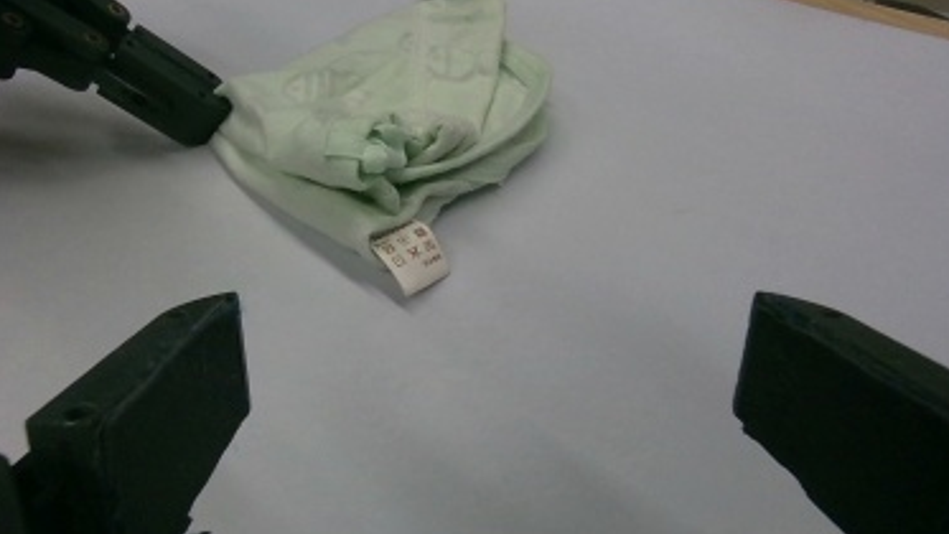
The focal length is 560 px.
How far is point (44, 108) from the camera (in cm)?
23.3
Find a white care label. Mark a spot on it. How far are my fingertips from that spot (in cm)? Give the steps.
Where the fingertips would meet: pixel (485, 308), depth ≈ 11.2 cm
White care label: pixel (413, 255), depth ≈ 16.9 cm
Ahead = object depth - fingertip depth = 16.9 - 11.2 = 5.7 cm
Right of the fingertips ≈ -1.7 cm
Down from the fingertips ≈ -1.3 cm
Distance = sqrt(ahead^2 + right^2 + down^2) = sqrt(5.7^2 + (-1.7)^2 + (-1.3)^2) = 6.1 cm
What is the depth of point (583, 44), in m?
0.277
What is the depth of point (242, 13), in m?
0.297
